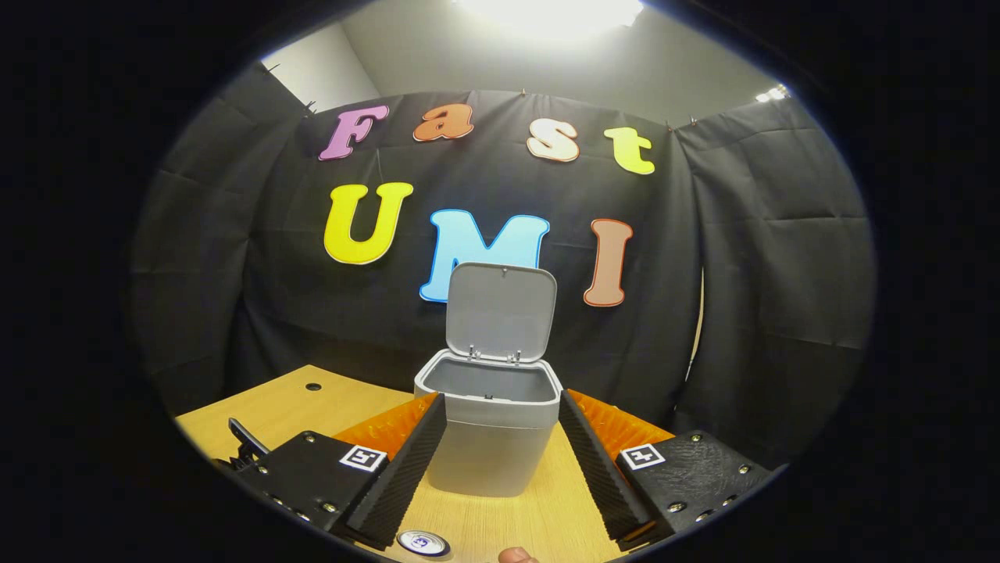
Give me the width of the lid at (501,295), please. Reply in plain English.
Somewhere near 0.192 m.
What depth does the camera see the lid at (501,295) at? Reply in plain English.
About 0.435 m from the camera.
